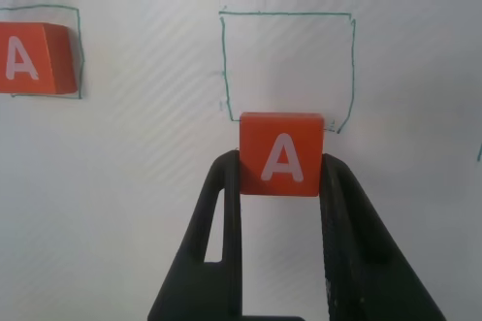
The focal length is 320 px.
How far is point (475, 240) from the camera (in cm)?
16.1
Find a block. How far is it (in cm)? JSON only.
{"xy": [280, 153], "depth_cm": 11.3}
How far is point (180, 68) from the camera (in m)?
0.146
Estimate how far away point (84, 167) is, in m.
0.167
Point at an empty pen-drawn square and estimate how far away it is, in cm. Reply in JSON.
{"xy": [285, 67], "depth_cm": 14.1}
